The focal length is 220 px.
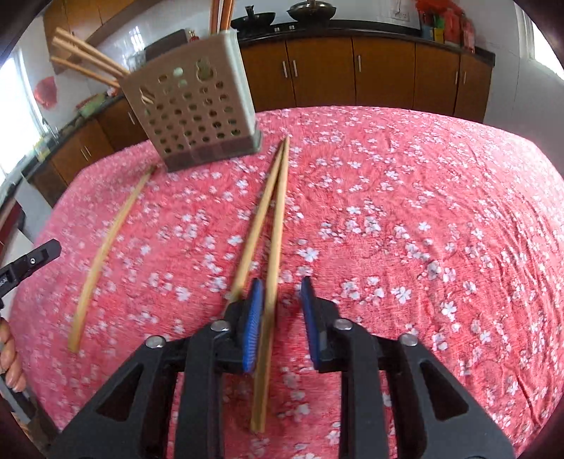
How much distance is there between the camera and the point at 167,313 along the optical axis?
0.13 meters

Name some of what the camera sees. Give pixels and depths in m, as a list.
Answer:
- chopsticks [259,219]: 0.167 m

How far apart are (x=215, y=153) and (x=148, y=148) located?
0.20 metres

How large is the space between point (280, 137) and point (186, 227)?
0.16 m

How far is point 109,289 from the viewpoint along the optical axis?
15.1 cm

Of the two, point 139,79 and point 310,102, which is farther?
point 310,102

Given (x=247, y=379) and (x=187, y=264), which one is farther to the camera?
(x=187, y=264)

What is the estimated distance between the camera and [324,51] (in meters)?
0.90

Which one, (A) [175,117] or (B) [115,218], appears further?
(B) [115,218]

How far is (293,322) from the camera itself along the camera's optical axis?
11.8 centimetres

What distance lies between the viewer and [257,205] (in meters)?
0.18

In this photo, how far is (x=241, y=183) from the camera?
20.7 cm

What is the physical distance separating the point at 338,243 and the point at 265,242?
0.171ft

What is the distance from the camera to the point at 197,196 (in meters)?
0.21

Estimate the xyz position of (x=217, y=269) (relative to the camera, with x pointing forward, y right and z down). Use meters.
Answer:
(0.148, -0.045, 0.029)

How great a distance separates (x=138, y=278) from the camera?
154 millimetres

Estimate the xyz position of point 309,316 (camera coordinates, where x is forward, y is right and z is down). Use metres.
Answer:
(0.088, 0.012, 0.037)

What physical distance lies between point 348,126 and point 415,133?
9.4 centimetres
